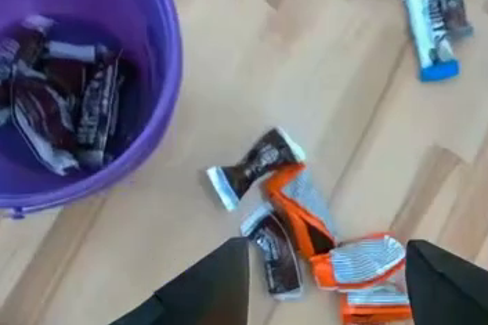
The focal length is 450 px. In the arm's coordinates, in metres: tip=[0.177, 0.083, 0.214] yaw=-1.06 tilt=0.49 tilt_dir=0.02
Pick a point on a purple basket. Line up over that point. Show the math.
Purple basket: pixel (7, 65)
Going straight down, the gripper lands at: (229, 230)
Error right in the picture ≈ -0.142 m
Error up in the picture ≈ 0.103 m
Picture right, in the arm's axes = (cos(yaw), sin(yaw)) = (cos(-1.06), sin(-1.06)) = (0.489, -0.872)
Picture up, in the arm's axes = (-sin(yaw), cos(yaw)) = (0.872, 0.489)
Move = error right * picture right + error up * picture up = -0.142 * (0.489, -0.872) + 0.103 * (0.872, 0.489) = (0.020, 0.174) m
Target = tip + move = (0.177, 0.083) + (0.020, 0.174) = (0.197, 0.257) m
Length of the move = sqrt(0.020^2 + 0.174^2) = 0.175 m
Lined up before the move (within 0.02 m)? 0.175 >= 0.02, so no
